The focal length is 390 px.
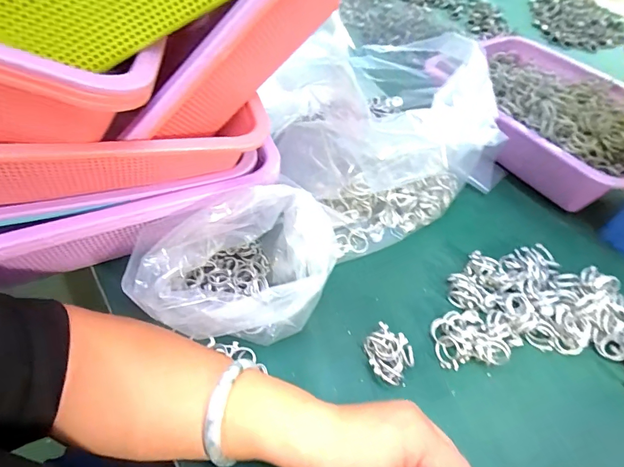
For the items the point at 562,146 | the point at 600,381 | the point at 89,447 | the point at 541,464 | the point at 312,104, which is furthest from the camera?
the point at 312,104

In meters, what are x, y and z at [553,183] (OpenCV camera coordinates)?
(0.295, -0.061, 0.476)

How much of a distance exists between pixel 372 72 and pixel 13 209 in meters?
0.447

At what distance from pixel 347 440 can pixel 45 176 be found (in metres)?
0.278

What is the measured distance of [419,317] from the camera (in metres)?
0.382

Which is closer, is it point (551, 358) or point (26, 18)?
point (26, 18)

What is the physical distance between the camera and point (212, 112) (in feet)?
1.059

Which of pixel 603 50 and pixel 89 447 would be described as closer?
pixel 89 447

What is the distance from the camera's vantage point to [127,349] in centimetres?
27.0

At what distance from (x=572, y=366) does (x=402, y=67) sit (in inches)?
16.20

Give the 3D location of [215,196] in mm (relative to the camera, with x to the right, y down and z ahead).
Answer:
(-82, -32, 330)

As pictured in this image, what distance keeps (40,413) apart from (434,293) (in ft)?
1.106

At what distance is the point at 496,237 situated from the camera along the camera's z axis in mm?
457

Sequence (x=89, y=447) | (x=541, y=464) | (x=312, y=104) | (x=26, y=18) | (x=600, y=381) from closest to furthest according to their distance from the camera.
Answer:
(x=26, y=18)
(x=89, y=447)
(x=541, y=464)
(x=600, y=381)
(x=312, y=104)

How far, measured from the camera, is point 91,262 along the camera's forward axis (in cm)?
36.4

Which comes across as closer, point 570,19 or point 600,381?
point 600,381

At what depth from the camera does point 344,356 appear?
345mm

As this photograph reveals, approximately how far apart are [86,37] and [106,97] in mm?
47

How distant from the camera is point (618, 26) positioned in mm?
815

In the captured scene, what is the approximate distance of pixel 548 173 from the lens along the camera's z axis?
1.562 ft

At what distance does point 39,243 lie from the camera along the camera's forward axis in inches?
11.39

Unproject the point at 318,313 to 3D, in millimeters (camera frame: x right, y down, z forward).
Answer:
(6, 75, 364)

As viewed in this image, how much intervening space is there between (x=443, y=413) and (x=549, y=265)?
0.205 meters
